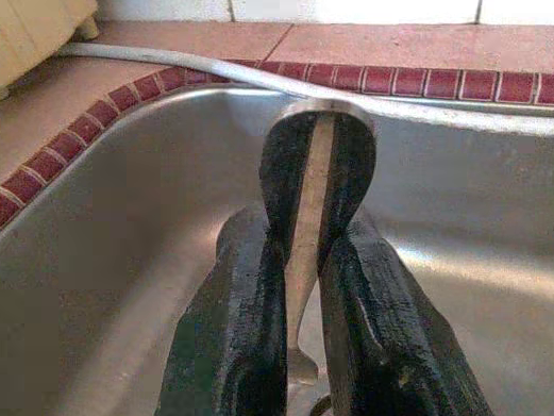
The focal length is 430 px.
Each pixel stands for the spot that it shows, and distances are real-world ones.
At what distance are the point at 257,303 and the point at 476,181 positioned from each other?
0.820 ft

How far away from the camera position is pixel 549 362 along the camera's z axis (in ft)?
0.946

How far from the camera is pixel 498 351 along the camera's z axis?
0.297 m

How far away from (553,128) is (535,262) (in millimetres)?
122

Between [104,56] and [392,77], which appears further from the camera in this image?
[104,56]

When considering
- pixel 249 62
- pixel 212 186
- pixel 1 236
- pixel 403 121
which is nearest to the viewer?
pixel 1 236

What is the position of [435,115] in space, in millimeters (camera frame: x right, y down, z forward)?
(88, -52, 242)

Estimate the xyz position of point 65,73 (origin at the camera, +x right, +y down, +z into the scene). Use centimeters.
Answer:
(-16.6, -10.5, 32.9)

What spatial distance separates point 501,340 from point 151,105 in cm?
29.2

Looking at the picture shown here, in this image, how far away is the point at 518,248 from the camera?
1.005ft

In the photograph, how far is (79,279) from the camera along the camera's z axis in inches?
11.14

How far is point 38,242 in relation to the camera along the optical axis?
0.823ft

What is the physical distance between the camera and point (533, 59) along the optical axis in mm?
257

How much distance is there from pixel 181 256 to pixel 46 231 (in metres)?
0.128

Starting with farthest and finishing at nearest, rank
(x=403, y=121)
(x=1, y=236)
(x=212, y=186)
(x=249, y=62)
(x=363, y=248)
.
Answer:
1. (x=212, y=186)
2. (x=249, y=62)
3. (x=403, y=121)
4. (x=1, y=236)
5. (x=363, y=248)

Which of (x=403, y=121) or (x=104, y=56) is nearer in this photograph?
(x=403, y=121)

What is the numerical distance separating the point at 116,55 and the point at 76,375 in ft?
0.781

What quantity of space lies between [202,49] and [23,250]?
0.630 ft

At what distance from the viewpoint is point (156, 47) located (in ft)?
1.116

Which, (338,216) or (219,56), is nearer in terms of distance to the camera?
(338,216)

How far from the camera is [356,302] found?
0.067 meters

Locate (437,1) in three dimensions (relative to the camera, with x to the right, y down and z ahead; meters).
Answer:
(0.109, -0.141, 0.293)

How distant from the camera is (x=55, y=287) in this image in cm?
26.6
